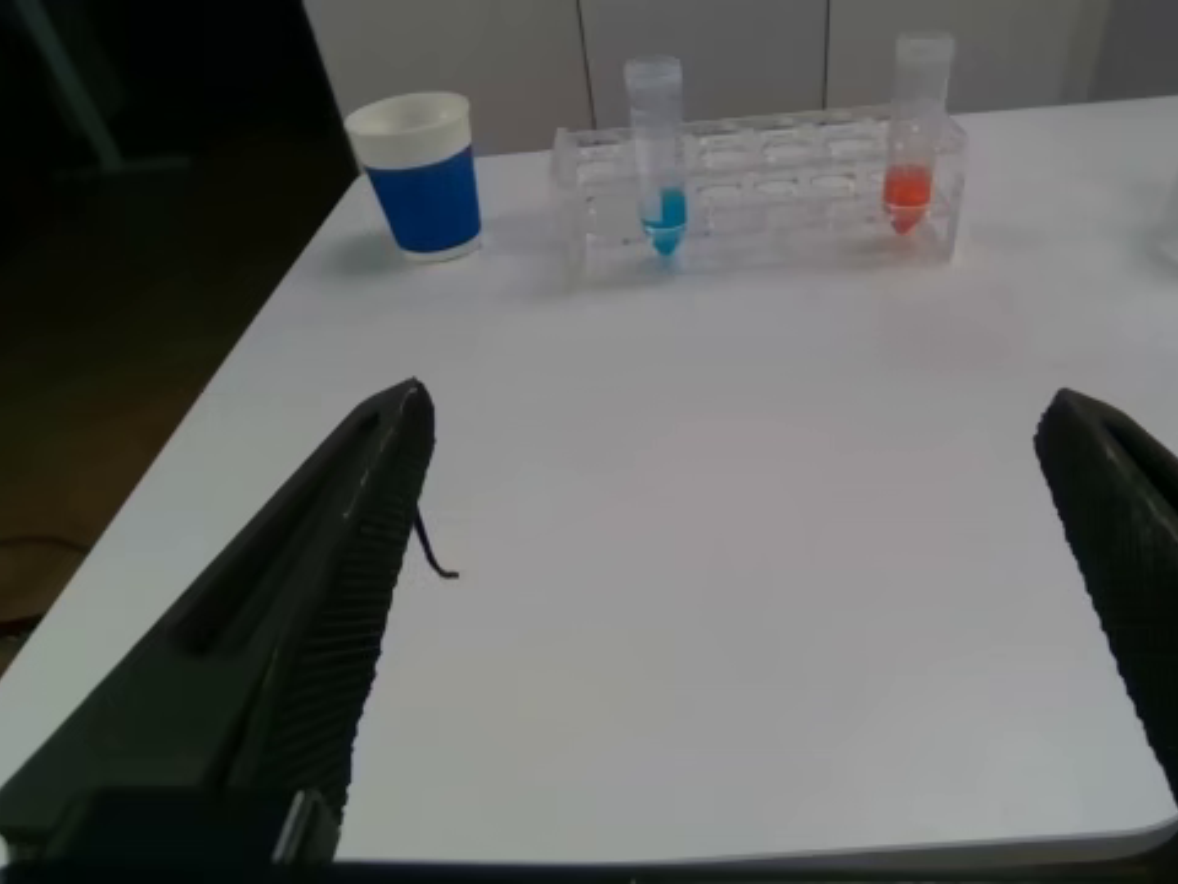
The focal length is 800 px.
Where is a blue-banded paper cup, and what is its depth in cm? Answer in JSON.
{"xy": [411, 133], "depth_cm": 47.4}
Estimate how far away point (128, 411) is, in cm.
184.3
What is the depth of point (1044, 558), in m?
0.308
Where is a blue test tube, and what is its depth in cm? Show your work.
Pixel: (651, 72)
Endpoints: (652, 57), (662, 253)
Size in the image = sqrt((662 - 652)^2 + (253 - 57)^2) = 196 px
Physical size ≈ 10.9 cm
Depth = focal length * physical size / size in the image = 800 * 10.9 / 196 = 44.5 cm
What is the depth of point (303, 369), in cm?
45.2
